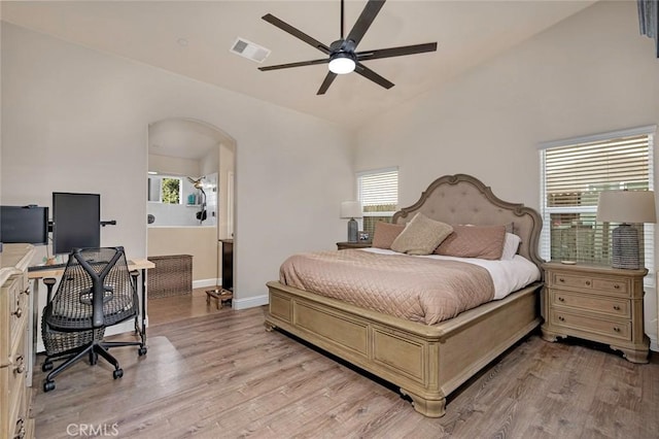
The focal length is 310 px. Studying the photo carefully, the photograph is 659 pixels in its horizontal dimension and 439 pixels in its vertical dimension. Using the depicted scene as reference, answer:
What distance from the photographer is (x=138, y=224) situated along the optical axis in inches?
138

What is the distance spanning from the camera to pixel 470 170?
4219 mm

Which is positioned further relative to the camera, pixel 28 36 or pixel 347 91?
pixel 347 91

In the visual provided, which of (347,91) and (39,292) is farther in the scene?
(347,91)

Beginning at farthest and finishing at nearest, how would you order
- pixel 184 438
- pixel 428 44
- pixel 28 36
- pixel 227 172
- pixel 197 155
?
pixel 197 155 → pixel 227 172 → pixel 28 36 → pixel 428 44 → pixel 184 438

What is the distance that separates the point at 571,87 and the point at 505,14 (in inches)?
41.7

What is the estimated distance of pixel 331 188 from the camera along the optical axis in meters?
5.46

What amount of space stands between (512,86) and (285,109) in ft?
10.0

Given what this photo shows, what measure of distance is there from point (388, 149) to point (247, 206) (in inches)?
98.0

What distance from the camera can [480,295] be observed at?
245 centimetres

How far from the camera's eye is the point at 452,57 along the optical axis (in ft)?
12.7

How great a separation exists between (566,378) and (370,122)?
444cm

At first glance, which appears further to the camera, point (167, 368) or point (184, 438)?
point (167, 368)

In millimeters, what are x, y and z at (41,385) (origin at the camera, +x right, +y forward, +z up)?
(-2075, 2270, -1199)

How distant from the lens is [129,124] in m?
3.44

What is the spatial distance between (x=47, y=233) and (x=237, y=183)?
204cm

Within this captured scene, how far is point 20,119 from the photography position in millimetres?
2869

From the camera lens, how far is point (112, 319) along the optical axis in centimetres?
240

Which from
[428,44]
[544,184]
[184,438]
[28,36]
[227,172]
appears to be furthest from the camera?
[227,172]

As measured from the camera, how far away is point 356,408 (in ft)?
6.64

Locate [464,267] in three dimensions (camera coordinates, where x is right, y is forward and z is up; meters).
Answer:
(1.15, 2.67, -0.41)

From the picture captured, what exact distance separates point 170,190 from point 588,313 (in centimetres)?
775

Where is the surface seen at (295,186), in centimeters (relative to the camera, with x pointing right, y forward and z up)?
(-54, 493, 52)
